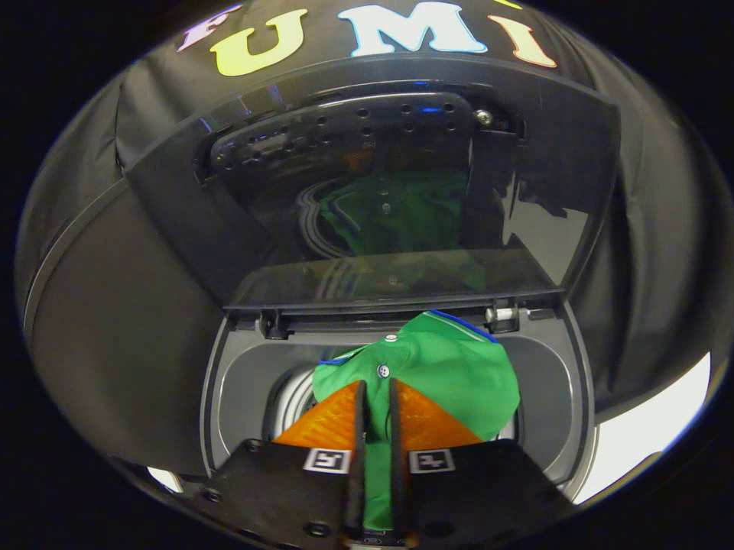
Prompt: Using depth, how far is the spot at pixel (426, 425) from the washing machine seen at (238, 382)?
(A) 16 inches
(B) 10 inches
(C) 6 inches
Response: B

Prompt: How far from the camera would you say the spot at pixel (316, 215) is?
(A) 7 inches
(B) 12 inches
Response: A

Prompt: How far into the scene is the washing machine seen at (238, 382), counting from the camera?
(A) 10 inches
(B) 4 inches
(C) 43 inches
(D) 20 inches
Response: A

Prompt: Could you check which is nearer to the camera, the spot at pixel (426, 425) or the spot at pixel (423, 279)?
(A) the spot at pixel (426, 425)
(B) the spot at pixel (423, 279)
Response: A

